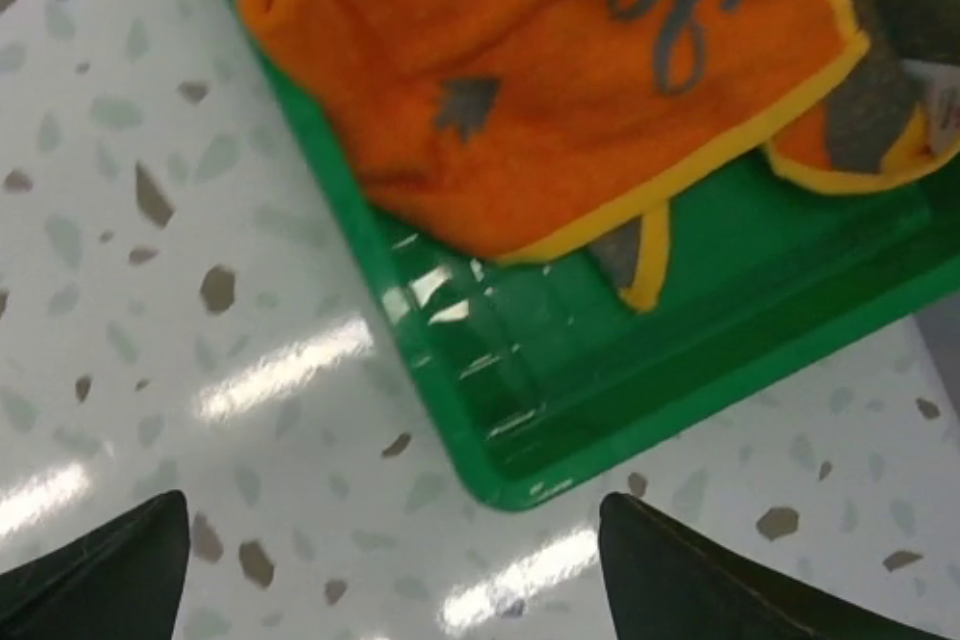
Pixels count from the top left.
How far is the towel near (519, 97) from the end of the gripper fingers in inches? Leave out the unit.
8.0
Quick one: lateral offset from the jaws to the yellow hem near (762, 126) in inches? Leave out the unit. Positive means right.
5.5
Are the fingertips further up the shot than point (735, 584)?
yes
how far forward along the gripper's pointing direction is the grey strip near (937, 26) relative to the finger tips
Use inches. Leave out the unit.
8.0
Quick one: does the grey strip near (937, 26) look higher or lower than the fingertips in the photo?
higher
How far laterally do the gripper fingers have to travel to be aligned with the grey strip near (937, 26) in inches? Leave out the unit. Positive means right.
7.7
